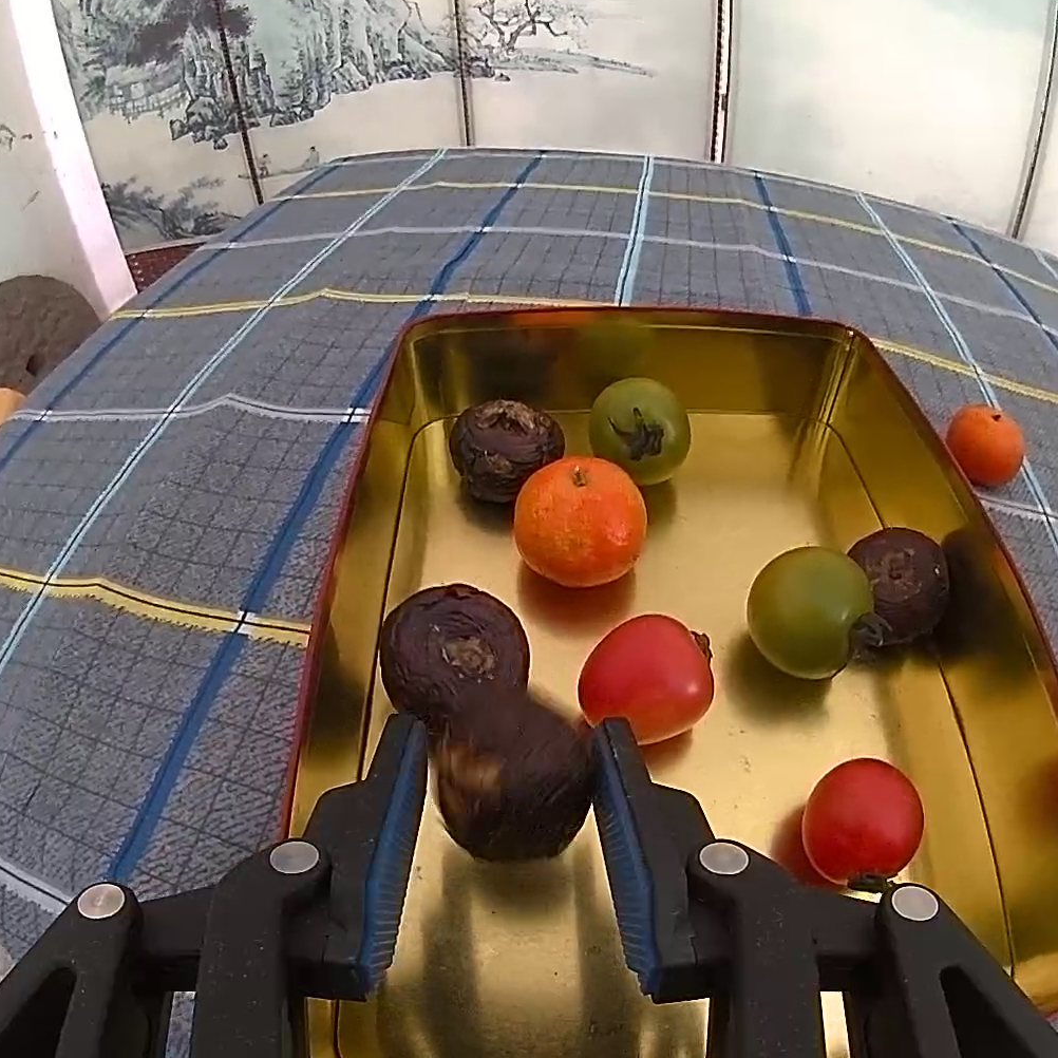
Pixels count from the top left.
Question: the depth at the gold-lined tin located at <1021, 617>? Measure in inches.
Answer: The gold-lined tin located at <1021, 617> sits about 5.1 in away.

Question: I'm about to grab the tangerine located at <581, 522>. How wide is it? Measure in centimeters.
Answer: My estimate is 3.9 cm.

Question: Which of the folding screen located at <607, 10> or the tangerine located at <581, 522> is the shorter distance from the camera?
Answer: The tangerine, I think.

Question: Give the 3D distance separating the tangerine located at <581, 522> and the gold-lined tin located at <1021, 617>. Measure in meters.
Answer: The distance is about 0.127 m.

